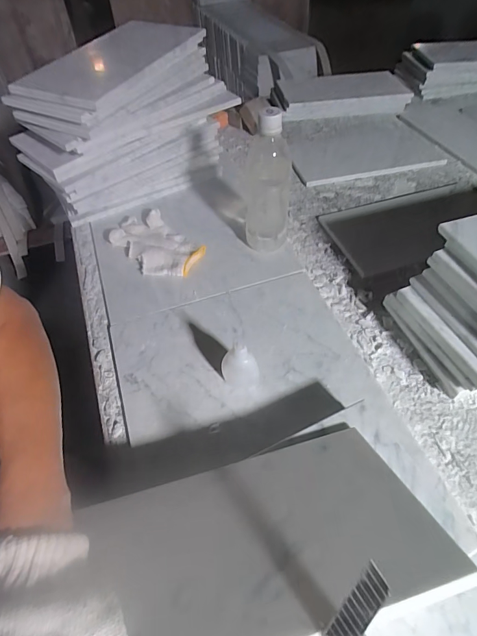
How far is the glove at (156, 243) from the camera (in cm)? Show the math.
Opposite edges: (123, 220), (188, 273)
Physical size ~ 13.8 cm
Size in the image = sqrt((188 - 123)**2 + (273 - 220)**2) = 84 px
Focal length ~ 370 px
Depth = focal length * physical size / size in the image = 370 * 13.8 / 84 = 60.8 cm
